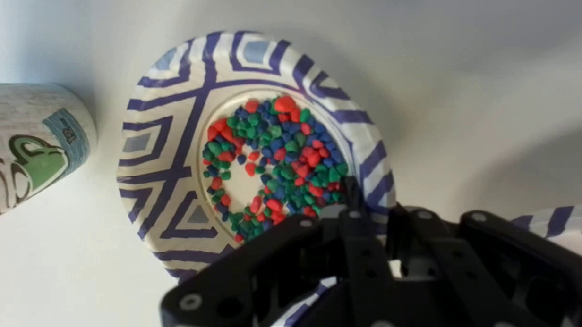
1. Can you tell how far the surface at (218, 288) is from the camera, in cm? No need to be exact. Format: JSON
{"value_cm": 9}
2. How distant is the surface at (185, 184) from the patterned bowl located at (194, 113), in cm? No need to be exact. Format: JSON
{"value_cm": 5}
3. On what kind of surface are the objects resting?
The objects are resting on a plain, whitish surface.
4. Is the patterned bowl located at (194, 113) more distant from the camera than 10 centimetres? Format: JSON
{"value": true}
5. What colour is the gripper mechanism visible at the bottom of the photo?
Black
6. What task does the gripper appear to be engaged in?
Handling a bowl of small pieces
